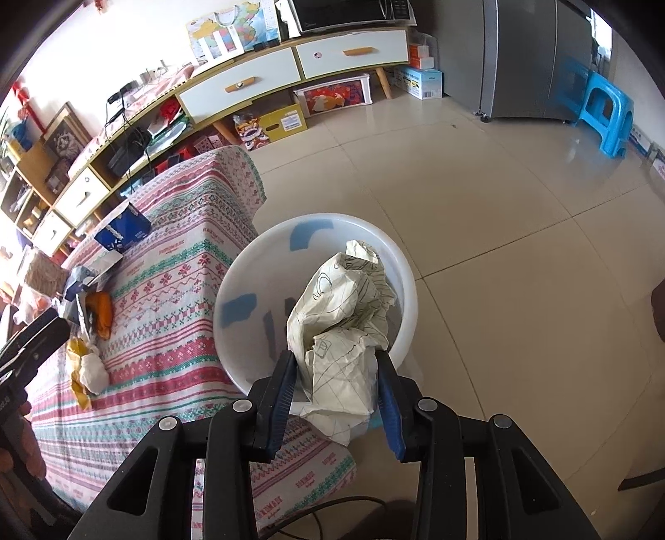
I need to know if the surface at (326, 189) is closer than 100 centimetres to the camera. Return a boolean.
True
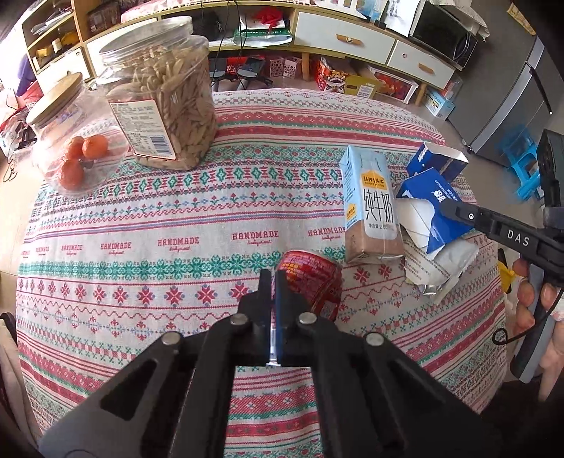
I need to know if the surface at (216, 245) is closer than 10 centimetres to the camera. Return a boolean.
False
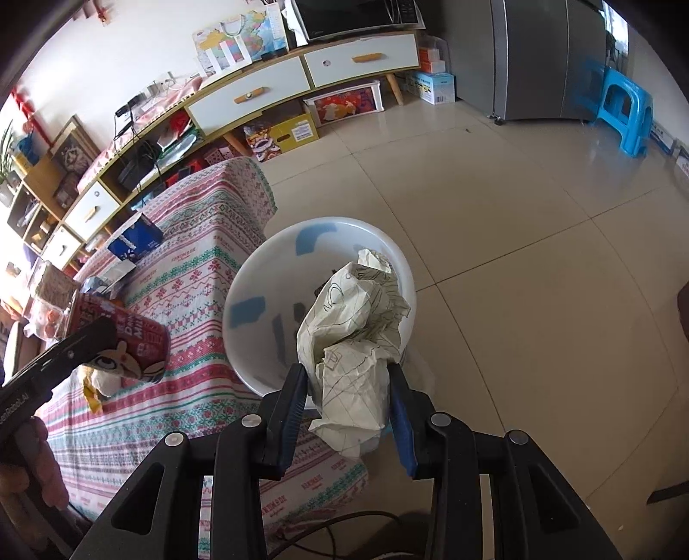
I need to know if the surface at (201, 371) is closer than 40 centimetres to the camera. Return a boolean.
True
